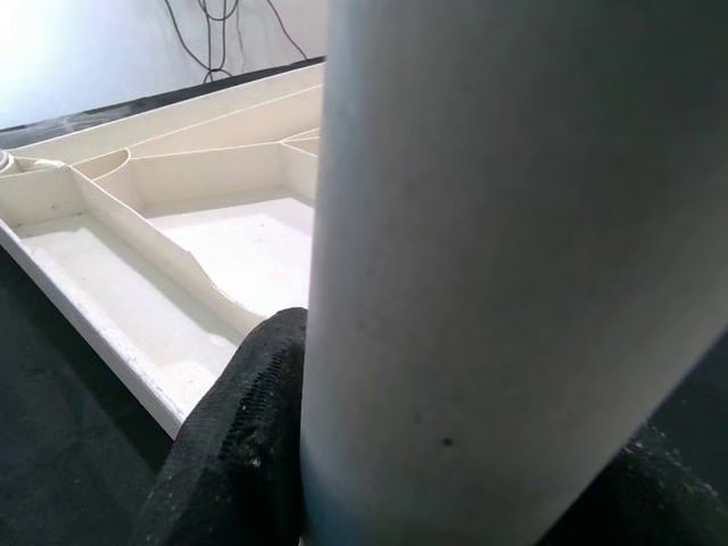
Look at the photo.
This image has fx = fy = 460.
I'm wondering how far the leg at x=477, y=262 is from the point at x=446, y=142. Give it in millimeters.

12 mm

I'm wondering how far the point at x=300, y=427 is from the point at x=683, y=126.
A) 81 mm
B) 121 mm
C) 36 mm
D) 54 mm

D) 54 mm

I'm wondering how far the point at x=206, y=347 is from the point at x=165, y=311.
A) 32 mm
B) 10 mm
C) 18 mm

A) 32 mm

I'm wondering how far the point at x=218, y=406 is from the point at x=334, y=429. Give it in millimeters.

18 mm

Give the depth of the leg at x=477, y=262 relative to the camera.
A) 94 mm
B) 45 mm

B) 45 mm

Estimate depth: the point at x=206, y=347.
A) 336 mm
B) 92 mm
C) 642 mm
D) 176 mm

D) 176 mm

